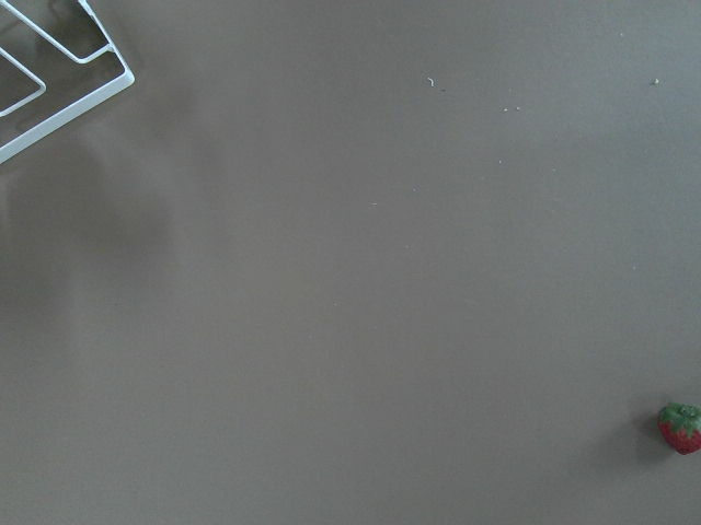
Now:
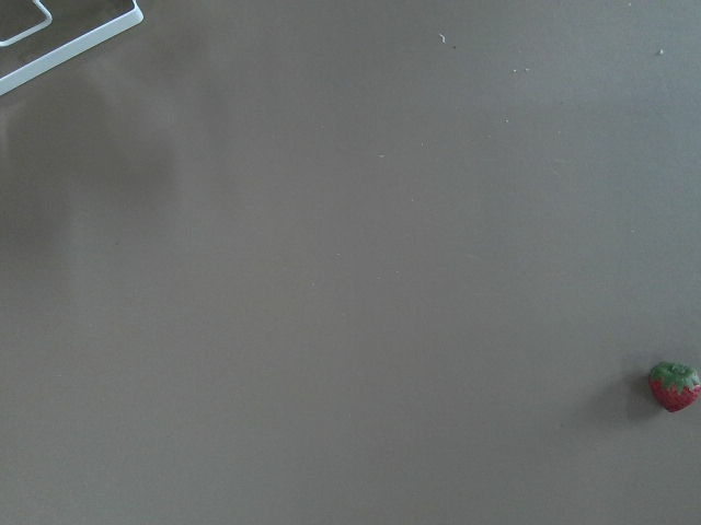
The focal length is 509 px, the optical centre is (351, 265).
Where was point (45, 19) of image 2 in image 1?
[39, 87]
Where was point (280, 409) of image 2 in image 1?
[282, 464]
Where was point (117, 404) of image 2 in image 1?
[122, 464]
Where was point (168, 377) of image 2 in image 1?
[170, 436]
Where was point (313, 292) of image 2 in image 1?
[311, 345]
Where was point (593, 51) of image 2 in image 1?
[585, 86]
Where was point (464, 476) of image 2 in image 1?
out of view
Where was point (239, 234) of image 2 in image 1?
[235, 290]
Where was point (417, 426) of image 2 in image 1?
[421, 477]
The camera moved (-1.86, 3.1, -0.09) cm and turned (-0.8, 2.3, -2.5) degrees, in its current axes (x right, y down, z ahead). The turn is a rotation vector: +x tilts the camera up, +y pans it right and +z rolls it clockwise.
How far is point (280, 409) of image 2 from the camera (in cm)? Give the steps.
Match in image 1: (282, 464)
Lens distortion: small
Corrected for the turn = (282, 464) rotated by (0.8, -2.3, 2.5) degrees = (253, 453)
Shift in y = 453 − 409 = 44 px
Pixels from centre = 453 − 265 = 188 px
Depth = (focal length × move down − pixels from centre × move ahead) / shift = (509 × 3.1 − 188 × (-0.09)) / 44 = (1577.9 − (-16.92)) / 44 = 1594.82 / 44 = 36.2 cm
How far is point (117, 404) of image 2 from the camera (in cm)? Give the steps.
Match in image 1: (122, 464)
Lens distortion: small
Corrected for the turn = (122, 464) rotated by (0.8, -2.3, 2.5) degrees = (90, 449)
Shift in y = 449 − 404 = 45 px
Pixels from centre = 449 − 265 = 184 px
Depth = (focal length × move down − pixels from centre × move ahead) / shift = (509 × 3.1 − 184 × (-0.09)) / 45 = (1577.9 − (-16.56)) / 45 = 1594.46 / 45 = 35.4 cm
